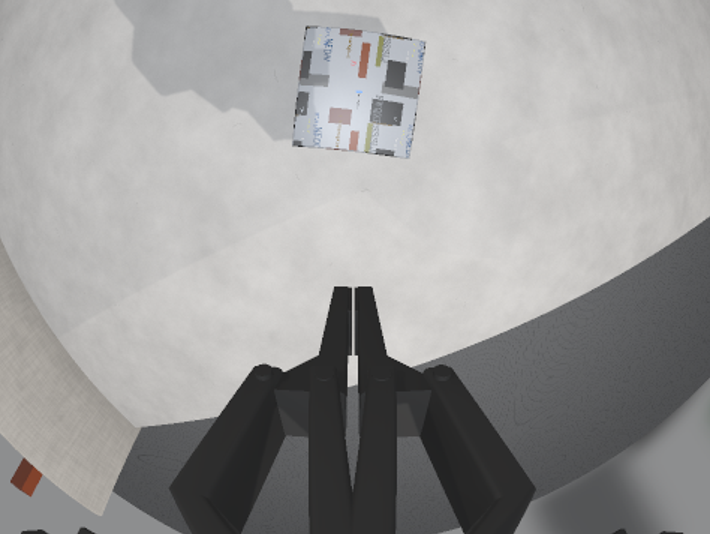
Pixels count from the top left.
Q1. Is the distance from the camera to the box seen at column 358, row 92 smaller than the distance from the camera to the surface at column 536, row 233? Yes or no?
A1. Yes

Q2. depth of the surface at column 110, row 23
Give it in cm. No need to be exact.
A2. The camera is 15 cm from the surface at column 110, row 23.

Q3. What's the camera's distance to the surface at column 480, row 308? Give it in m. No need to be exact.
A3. I'd say 0.29 m.

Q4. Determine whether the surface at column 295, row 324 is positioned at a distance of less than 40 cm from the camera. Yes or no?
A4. Yes

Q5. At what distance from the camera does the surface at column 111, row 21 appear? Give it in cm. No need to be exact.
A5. I'd say 15 cm.

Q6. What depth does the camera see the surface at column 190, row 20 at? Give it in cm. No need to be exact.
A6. Looks like 17 cm.

